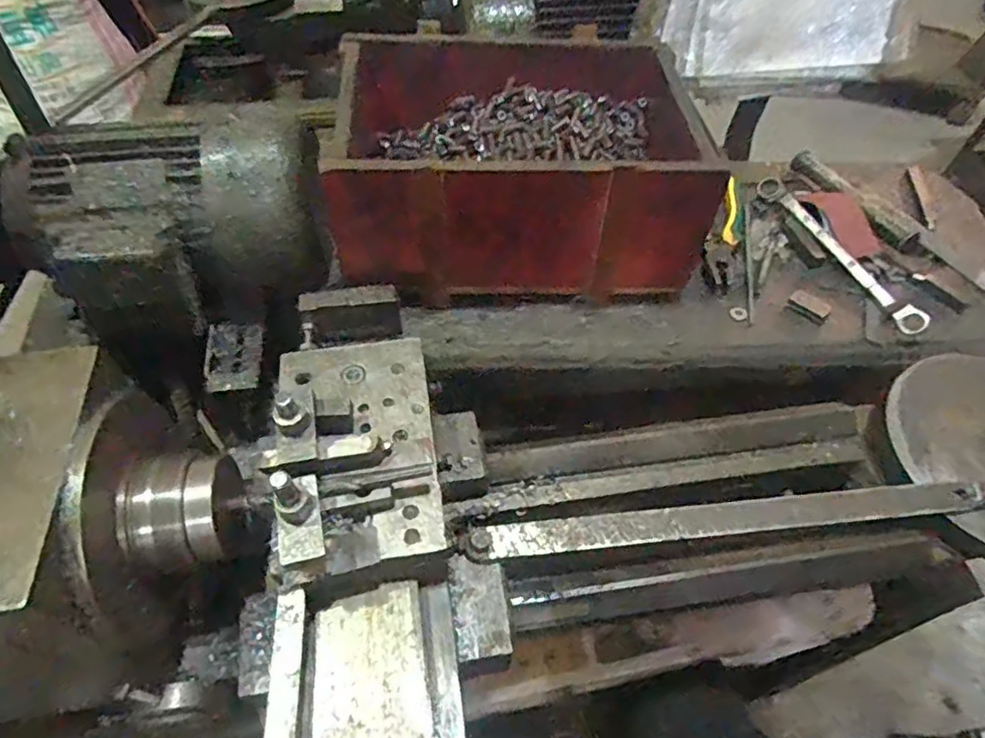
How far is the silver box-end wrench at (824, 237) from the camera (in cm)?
71.5
